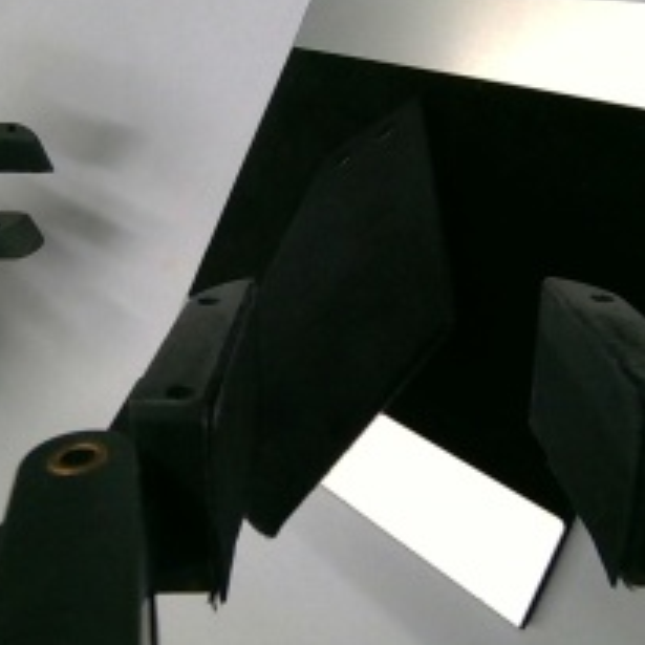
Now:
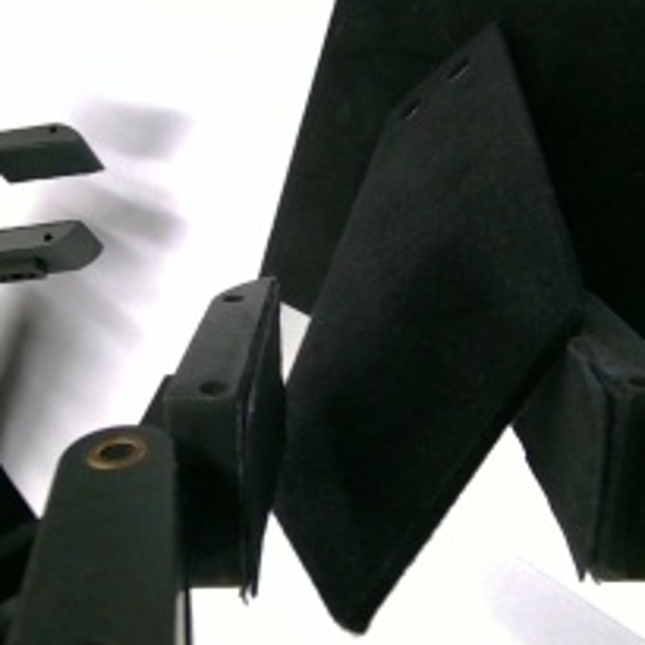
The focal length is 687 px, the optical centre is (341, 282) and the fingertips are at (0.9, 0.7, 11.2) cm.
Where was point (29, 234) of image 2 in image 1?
out of view
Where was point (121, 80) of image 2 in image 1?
[78, 91]
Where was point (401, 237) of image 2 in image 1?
[324, 260]
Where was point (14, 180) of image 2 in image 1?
out of view
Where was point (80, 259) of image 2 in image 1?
[21, 249]
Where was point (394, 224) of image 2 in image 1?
[320, 250]
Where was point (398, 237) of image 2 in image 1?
[322, 260]
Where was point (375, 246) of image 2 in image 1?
[303, 266]
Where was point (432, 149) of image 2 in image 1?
[357, 193]
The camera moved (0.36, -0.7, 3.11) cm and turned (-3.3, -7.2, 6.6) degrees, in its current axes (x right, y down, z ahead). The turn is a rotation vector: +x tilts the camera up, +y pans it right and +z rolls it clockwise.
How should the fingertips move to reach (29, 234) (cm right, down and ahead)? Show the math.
In image 1: out of view, so can't triangulate
Depth ~ 23.5 cm
Right of the camera = (x - centre x) * depth / focal length = (29 - 341) * 23.5 / 687 = -10.7 cm
Down from the camera = (y - centre y) * depth / focal length = (234 - 282) * 23.5 / 687 = -1.6 cm
From the fingertips = (right, down, depth) - fingertips = (-10.7, -1.6, 23.5) - (0.9, 0.7, 11.2) = (-11.6, -2.3, 12.3) cm
Is that point where the fingertips would close? no
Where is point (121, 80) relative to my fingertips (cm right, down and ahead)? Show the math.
In image 1: (78, 91)
Lens distortion: small
Without the rotation = (78, 91) rotated by (3.3, 7.2, -6.6) degrees = (148, 83)
Parallax in x = 148 - 121 = 27 px
Pixels from centre = 148 - 341 = -193 px
Depth = (focal length * move right - pixels from centre * move ahead) / parallax = (687 * 0.36 - (-193) * 3.11) / 27 = (247.32 - (-600.23)) / 27 = 847.55 / 27 = 31.4 cm
Right of the camera ~ -10.2 cm
Down from the camera ~ -9.3 cm
From the fingertips = (right, down, depth) - fingertips = (-10.2, -9.3, 31.4) - (0.9, 0.7, 11.2) = (-11.1, -10.0, 20.2) cm
Is that point where the fingertips would close? no
